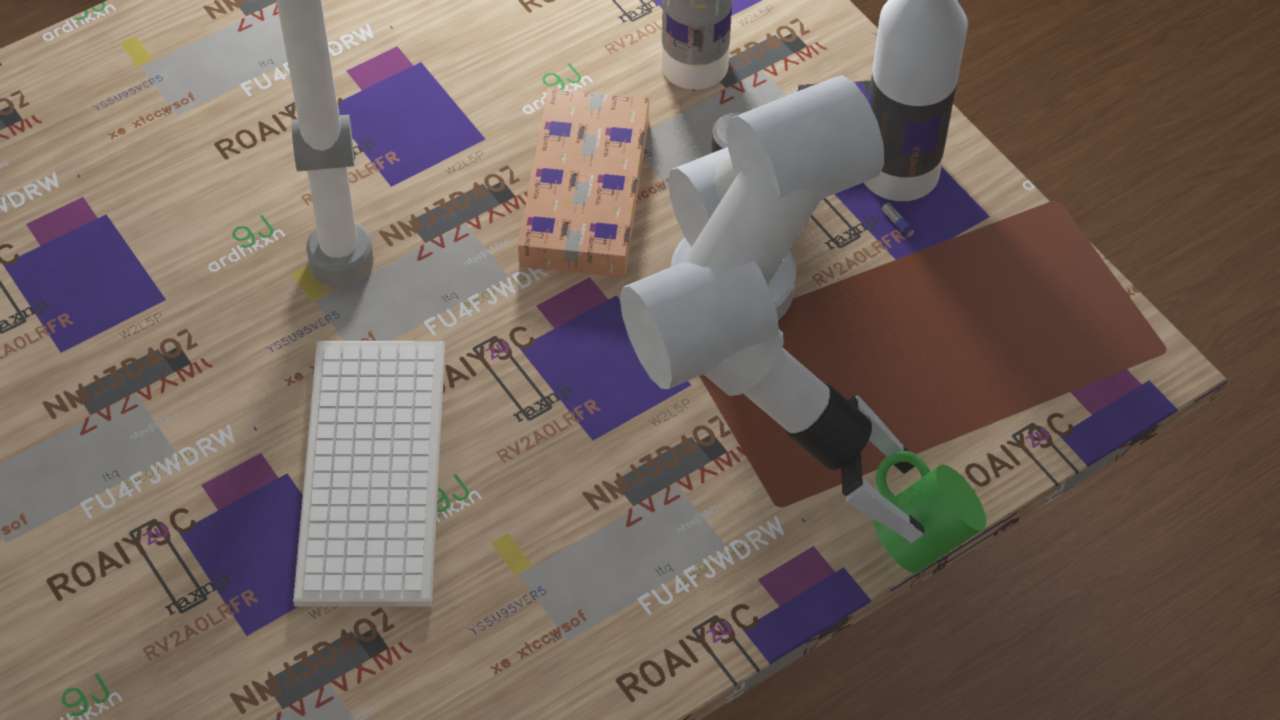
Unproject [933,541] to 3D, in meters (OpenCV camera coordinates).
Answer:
(0.272, 0.168, 2.128)

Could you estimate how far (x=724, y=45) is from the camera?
251.8cm

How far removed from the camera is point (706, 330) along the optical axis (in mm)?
1993

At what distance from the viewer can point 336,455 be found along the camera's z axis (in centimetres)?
225.7

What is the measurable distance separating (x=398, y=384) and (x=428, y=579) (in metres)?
0.23

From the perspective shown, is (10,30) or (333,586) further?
(10,30)

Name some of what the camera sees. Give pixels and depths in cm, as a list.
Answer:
- battery [898, 220]: 244.0 cm
- keyboard [371, 475]: 224.5 cm

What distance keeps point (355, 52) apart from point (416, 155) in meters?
0.17

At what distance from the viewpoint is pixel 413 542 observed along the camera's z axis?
2199 millimetres

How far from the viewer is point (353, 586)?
2.17m

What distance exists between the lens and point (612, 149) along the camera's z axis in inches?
96.67

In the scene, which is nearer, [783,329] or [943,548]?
[943,548]

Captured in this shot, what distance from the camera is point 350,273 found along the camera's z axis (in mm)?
2374

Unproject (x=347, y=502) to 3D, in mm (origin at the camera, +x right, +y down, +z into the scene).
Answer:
(-284, 138, 2224)

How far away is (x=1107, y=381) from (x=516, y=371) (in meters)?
0.60

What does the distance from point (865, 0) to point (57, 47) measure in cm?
159.0

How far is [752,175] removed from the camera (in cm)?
203.5

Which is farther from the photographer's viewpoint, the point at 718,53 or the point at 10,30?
the point at 10,30
